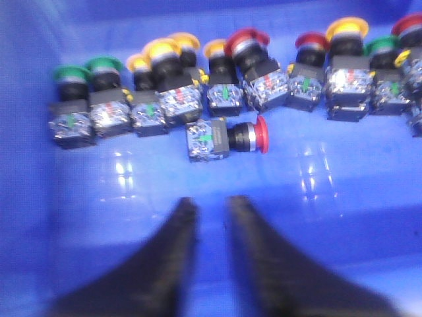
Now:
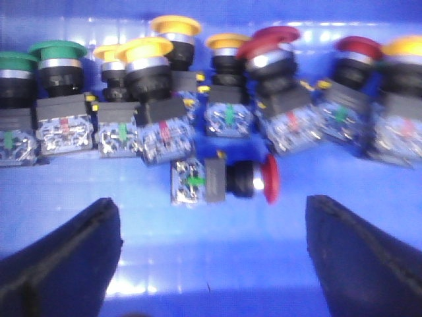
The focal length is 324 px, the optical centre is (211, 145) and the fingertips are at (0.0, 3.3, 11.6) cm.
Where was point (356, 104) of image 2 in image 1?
[316, 75]
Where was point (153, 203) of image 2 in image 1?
[176, 166]
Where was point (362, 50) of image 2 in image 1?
[314, 40]
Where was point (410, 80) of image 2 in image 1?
[348, 46]
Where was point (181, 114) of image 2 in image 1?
[189, 84]
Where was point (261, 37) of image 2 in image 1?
[239, 34]
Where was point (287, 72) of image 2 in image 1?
[260, 51]
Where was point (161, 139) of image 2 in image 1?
[178, 100]
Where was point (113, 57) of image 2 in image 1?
[140, 61]
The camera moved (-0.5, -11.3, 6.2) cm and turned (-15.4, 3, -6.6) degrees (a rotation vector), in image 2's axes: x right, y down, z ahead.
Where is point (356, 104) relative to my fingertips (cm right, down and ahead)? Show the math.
Same point in image 1: (316, 75)
Lens distortion: small
Corrected for the turn = (316, 75) rotated by (15.4, -3, 6.6) degrees = (320, -9)
Shift in y = -9 − 104 = -113 px
Pixels from centre = -9 − 145 = -154 px
Depth = (focal length × move down − pixels from centre × move ahead) ÷ shift = (324 × (-11.3) − (-154) × 6.2) ÷ (-113) = (-3661.2 − (-954.8)) ÷ (-113) = -2706.4 ÷ (-113) = 24.0 cm
Right of the camera = (x − centre x) × depth ÷ focal length = (356 − 211) × 24.0 ÷ 324 = 10.7 cm
Down from the camera = (y − centre y) × depth ÷ focal length = (104 − 145) × 24.0 ÷ 324 = -3.0 cm
Offset = (right, down, depth) − fingertips = (10.7, -3.0, 24.0) − (0.0, 3.3, 11.6) = (10.7, -6.3, 12.4) cm
Between the fingers? no
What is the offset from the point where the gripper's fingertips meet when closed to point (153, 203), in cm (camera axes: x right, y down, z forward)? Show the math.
Same point in image 1: (176, 166)
Lens distortion: small
Corrected for the turn = (176, 166) rotated by (15.4, -3, 6.6) degrees = (161, 73)
Shift in y = 73 − 203 = -130 px
Pixels from centre = 73 − 145 = -72 px
Depth = (focal length × move down − pixels from centre × move ahead) ÷ shift = (324 × (-11.3) − (-72) × 6.2) ÷ (-130) = (-3661.2 − (-446.4)) ÷ (-130) = -3214.8 ÷ (-130) = 24.7 cm
Right of the camera = (x − centre x) × depth ÷ focal length = (153 − 211) × 24.7 ÷ 324 = -4.4 cm
Down from the camera = (y − centre y) × depth ÷ focal length = (203 − 145) × 24.7 ÷ 324 = 4.4 cm
Offset = (right, down, depth) − fingertips = (-4.4, 4.4, 24.7) − (0.0, 3.3, 11.6) = (-4.4, 1.1, 13.1) cm
Between the fingers? no
